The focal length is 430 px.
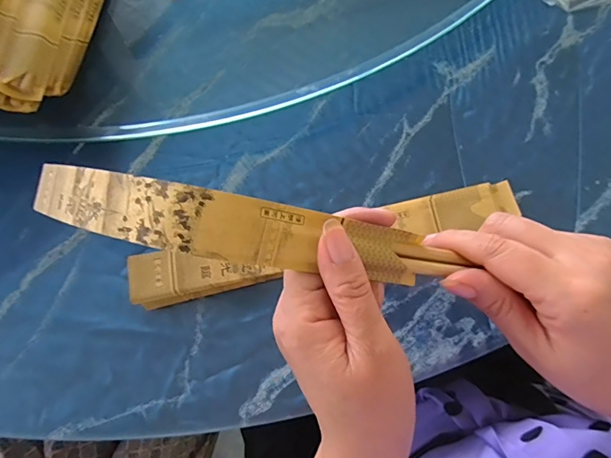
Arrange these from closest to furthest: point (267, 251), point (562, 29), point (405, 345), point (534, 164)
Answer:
point (267, 251) < point (405, 345) < point (534, 164) < point (562, 29)

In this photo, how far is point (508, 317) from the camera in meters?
0.211

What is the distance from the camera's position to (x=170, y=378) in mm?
295

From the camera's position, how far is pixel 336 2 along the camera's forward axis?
38.3cm

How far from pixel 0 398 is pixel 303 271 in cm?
24.2

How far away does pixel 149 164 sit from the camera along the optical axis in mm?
340

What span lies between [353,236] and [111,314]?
0.649 ft

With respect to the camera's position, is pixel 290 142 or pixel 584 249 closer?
pixel 584 249

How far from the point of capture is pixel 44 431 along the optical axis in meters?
0.285

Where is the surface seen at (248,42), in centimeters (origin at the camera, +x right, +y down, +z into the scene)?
(-4.9, -15.9, 36.7)

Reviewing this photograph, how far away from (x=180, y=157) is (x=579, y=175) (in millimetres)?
311

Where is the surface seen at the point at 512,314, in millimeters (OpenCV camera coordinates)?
(101, 42, 211)

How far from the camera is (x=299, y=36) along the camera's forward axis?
376mm

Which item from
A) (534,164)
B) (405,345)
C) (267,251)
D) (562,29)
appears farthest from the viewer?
(562,29)

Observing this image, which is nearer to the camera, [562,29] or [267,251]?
[267,251]

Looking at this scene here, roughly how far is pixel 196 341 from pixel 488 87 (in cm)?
30.5

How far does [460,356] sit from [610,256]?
13.0 cm

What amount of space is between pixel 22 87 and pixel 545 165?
1.257 ft

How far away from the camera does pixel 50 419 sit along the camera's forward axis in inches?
11.29

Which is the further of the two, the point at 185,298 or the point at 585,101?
the point at 585,101

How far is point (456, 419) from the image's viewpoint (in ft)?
1.254

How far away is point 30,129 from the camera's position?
313mm

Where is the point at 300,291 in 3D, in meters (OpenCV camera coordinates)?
(-0.002, 0.029, 0.197)
